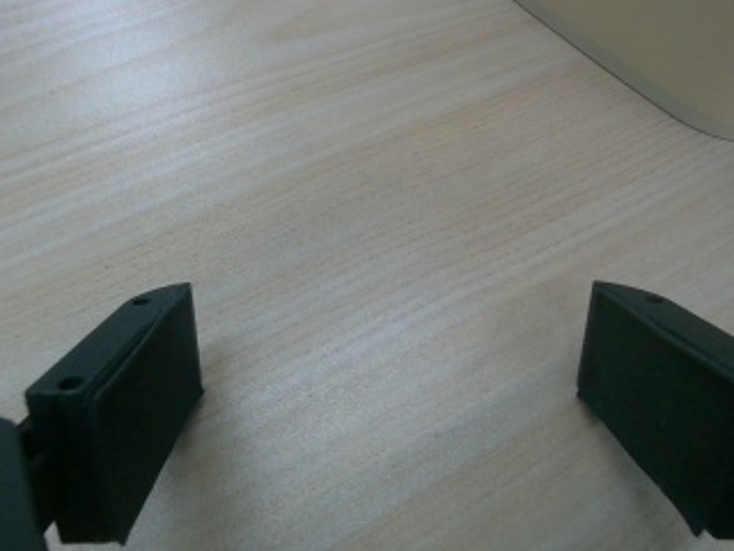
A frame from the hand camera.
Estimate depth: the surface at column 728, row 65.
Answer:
Roughly 0.126 m
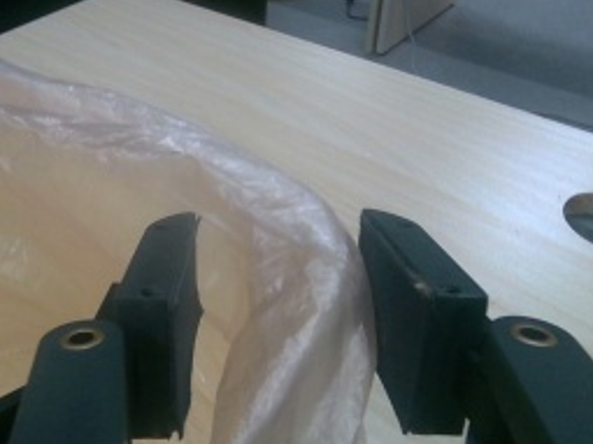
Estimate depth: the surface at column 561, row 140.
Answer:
Roughly 0.374 m
